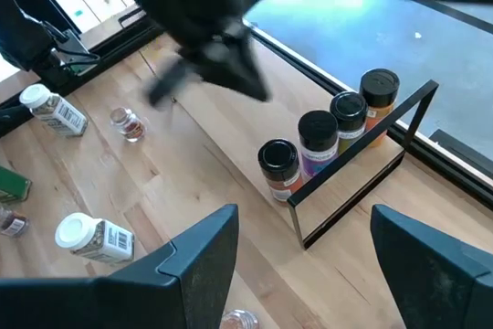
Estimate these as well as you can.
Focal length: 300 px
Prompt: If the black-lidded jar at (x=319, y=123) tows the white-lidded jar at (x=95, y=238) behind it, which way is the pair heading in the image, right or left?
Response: Right.

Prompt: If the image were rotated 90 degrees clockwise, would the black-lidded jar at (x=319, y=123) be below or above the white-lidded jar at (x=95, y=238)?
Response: Below.

